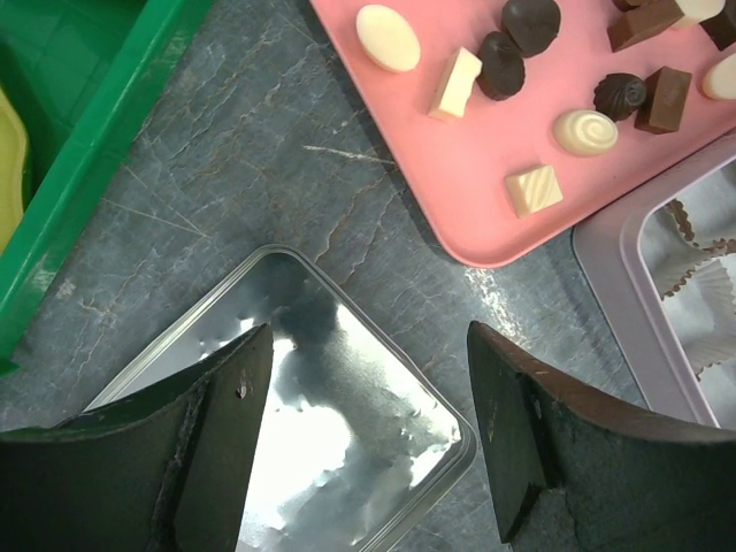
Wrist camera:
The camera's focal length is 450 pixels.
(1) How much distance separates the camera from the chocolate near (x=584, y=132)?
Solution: about 26.4 cm
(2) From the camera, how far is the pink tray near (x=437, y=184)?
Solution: about 26.6 cm
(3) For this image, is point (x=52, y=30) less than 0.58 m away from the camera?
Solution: yes
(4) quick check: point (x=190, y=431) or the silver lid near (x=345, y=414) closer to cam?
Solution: point (x=190, y=431)
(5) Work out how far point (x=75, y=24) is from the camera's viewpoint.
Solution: about 23.3 cm
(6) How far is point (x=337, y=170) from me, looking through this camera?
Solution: about 26.1 cm
